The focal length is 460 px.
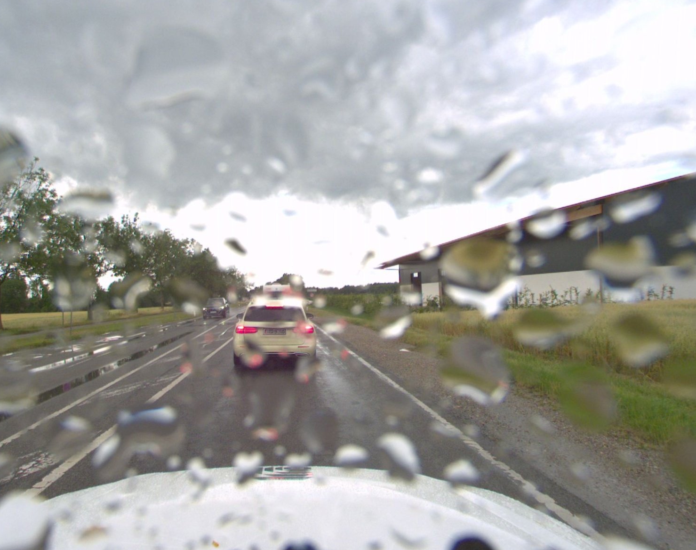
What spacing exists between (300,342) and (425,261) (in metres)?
69.2

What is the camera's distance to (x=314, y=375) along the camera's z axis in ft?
29.0

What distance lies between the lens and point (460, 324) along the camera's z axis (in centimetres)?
1923

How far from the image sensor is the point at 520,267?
160ft

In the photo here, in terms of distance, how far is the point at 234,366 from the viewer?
9434 mm

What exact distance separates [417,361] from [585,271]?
32.6 meters

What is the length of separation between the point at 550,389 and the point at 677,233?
3645cm

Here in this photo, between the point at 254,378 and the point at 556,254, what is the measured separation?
3948cm

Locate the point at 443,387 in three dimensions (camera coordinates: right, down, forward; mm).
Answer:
(1523, 1888, 8063)

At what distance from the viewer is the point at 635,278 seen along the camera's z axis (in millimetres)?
37245

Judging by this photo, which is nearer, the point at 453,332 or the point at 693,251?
the point at 453,332

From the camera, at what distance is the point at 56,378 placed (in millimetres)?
8366

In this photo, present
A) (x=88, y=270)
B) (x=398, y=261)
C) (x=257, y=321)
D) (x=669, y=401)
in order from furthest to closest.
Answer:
(x=398, y=261) → (x=88, y=270) → (x=257, y=321) → (x=669, y=401)

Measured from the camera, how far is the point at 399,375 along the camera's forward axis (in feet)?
30.2

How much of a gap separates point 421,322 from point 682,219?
24901 mm

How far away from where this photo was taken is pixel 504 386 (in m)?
8.17

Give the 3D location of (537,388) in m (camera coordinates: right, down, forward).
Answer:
(2.91, 1.81, 7.90)

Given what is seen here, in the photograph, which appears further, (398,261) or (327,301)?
(398,261)

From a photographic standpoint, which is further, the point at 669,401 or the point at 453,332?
the point at 453,332

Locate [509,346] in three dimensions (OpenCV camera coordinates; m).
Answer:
(4.82, 2.24, 15.30)

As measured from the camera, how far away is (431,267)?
244 feet

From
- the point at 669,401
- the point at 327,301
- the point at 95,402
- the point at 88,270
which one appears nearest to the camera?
the point at 95,402

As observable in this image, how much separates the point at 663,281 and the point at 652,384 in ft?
110
